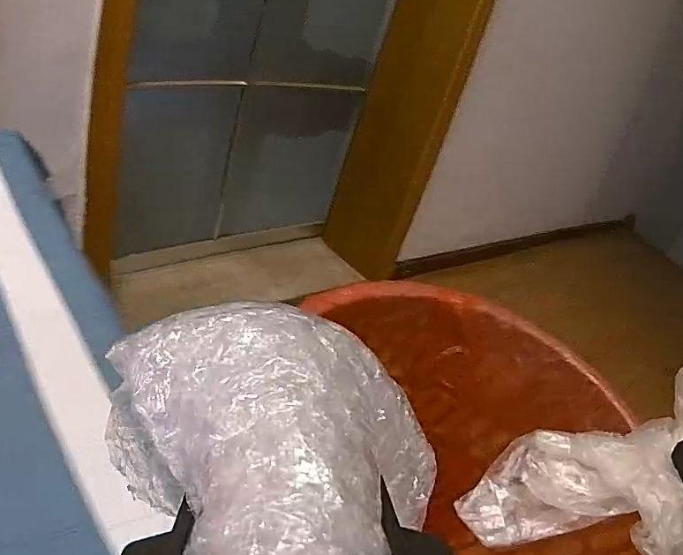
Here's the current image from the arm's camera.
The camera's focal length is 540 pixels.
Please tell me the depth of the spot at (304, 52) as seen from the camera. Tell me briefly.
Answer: 143.0 centimetres, roughly.
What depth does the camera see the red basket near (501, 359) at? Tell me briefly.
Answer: 38.1 centimetres from the camera.
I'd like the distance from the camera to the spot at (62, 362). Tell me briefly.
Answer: 21.6 centimetres.
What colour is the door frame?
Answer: The door frame is a yellowish brown.
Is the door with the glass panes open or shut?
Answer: Shut
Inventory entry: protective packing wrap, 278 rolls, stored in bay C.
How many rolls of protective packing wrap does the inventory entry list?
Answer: 278 rolls
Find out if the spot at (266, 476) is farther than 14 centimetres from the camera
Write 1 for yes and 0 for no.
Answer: 0
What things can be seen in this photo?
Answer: There is bubble wrap or similar clear plastic, a round reddish tub, a blue and white surface, and a glass-paned door with a wooden frame.
